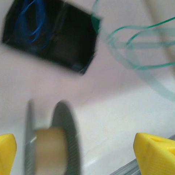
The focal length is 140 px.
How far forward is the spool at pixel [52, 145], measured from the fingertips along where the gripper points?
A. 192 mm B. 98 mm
B

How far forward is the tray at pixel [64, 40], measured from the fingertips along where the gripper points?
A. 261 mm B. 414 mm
B

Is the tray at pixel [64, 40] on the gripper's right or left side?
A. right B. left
B

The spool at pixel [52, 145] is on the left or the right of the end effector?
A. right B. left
B

